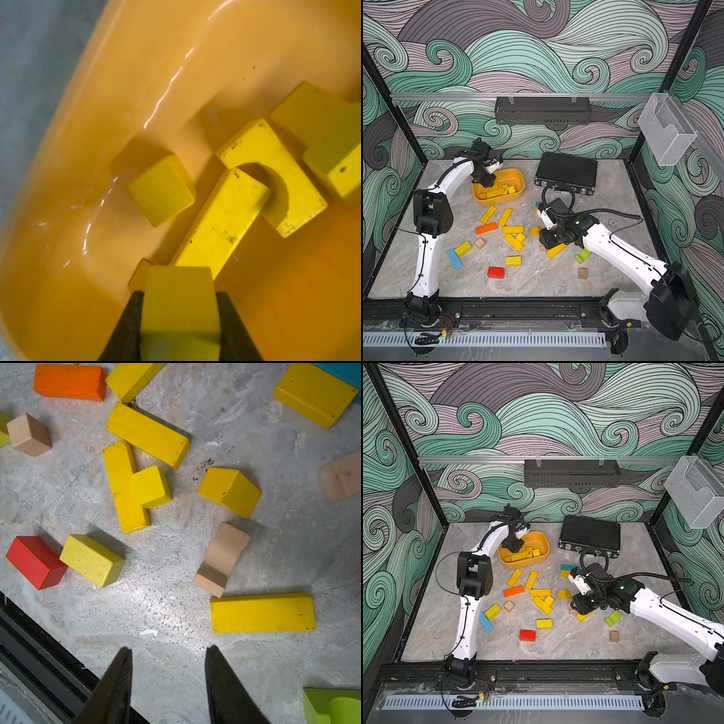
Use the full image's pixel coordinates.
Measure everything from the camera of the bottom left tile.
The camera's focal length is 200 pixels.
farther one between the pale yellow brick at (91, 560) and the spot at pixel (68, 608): The spot at pixel (68, 608)
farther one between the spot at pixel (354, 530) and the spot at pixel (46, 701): The spot at pixel (46, 701)
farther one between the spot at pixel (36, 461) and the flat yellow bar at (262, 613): The spot at pixel (36, 461)
